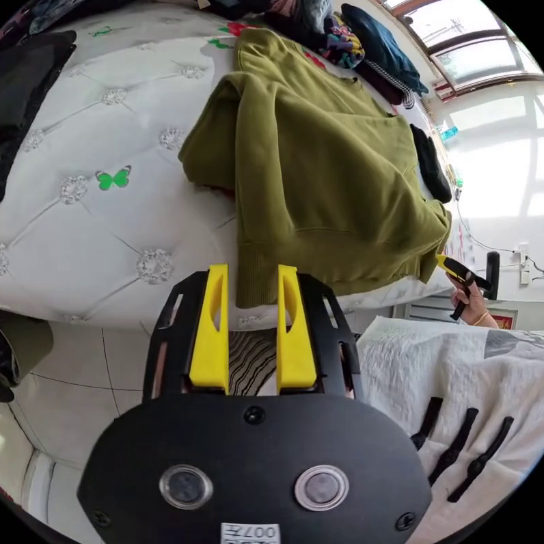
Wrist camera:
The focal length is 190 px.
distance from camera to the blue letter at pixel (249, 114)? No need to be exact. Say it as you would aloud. no blue letter visible
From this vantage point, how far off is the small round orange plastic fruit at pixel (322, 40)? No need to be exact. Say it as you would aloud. not visible
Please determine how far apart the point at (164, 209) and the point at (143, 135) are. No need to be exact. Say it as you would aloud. ten centimetres
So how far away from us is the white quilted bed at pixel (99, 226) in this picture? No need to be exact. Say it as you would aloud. thirteen centimetres
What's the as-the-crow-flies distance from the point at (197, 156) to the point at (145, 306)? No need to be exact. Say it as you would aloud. fourteen centimetres
